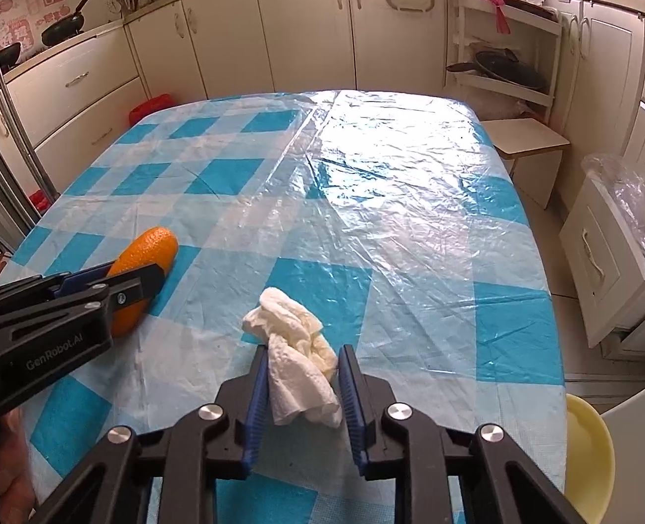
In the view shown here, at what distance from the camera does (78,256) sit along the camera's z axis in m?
0.200

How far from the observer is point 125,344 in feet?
0.462

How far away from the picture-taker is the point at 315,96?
1.167 feet

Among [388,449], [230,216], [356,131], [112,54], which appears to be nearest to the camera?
[388,449]

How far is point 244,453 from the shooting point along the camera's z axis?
0.062m

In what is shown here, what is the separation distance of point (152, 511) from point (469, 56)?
1.272 meters

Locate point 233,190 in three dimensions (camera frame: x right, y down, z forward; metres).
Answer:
(-0.070, -0.057, 0.229)

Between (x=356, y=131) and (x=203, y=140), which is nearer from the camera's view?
(x=356, y=131)

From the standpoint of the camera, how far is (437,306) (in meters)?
0.143

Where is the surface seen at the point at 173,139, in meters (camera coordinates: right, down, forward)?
(-0.181, -0.155, 0.326)

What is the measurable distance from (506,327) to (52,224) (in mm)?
421

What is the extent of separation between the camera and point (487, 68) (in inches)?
30.18

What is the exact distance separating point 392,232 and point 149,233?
0.500ft

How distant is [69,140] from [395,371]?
1.489m

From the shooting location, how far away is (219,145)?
0.290 metres

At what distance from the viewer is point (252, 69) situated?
114.9 cm

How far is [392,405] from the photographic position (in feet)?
0.253

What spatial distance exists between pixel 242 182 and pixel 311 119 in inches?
5.01

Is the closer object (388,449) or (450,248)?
(388,449)

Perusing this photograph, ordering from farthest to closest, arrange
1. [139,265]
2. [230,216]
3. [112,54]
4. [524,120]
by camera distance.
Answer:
1. [112,54]
2. [524,120]
3. [230,216]
4. [139,265]

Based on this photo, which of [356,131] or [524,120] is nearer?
[356,131]

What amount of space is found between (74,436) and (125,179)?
271 mm

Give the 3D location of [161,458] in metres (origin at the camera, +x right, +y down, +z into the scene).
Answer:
(-0.039, 0.048, 0.056)
